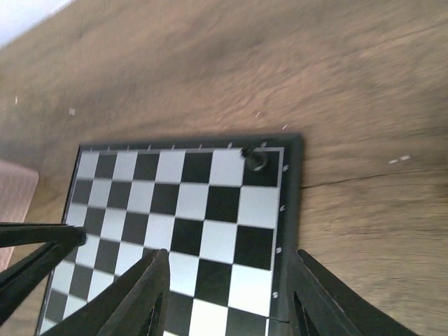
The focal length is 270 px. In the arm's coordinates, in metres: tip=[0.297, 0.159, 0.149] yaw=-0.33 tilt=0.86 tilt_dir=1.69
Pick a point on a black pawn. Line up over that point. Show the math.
Black pawn: pixel (255, 159)
Where the gripper would land: (307, 260)
Gap right in the picture: about -0.026 m
Gap up in the picture: about 0.077 m
Picture right, in the arm's axes = (cos(yaw), sin(yaw)) = (cos(-0.33), sin(-0.33)) = (0.946, -0.324)
Picture up, in the arm's axes = (-sin(yaw), cos(yaw)) = (0.324, 0.946)
Move = gap right * picture right + gap up * picture up = -0.026 * (0.946, -0.324) + 0.077 * (0.324, 0.946) = (0.000, 0.081) m
New position = tip + move = (0.297, 0.159) + (0.000, 0.081) = (0.297, 0.240) m
Length of the move = sqrt(0.000^2 + 0.081^2) = 0.081 m
Lined up before the move (within 0.02 m)? 0.081 >= 0.02, so no
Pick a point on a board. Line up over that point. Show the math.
Board: pixel (189, 197)
Where the gripper would land: (307, 260)
Gap right in the picture: about -0.098 m
Gap up in the picture: about 0.054 m
Picture right, in the arm's axes = (cos(yaw), sin(yaw)) = (cos(-0.33), sin(-0.33)) = (0.946, -0.324)
Picture up, in the arm's axes = (-sin(yaw), cos(yaw)) = (0.324, 0.946)
Move = gap right * picture right + gap up * picture up = -0.098 * (0.946, -0.324) + 0.054 * (0.324, 0.946) = (-0.075, 0.083) m
New position = tip + move = (0.297, 0.159) + (-0.075, 0.083) = (0.222, 0.242) m
Length of the move = sqrt((-0.075)^2 + 0.083^2) = 0.112 m
Lined up before the move (within 0.02 m)? 0.112 >= 0.02, so no
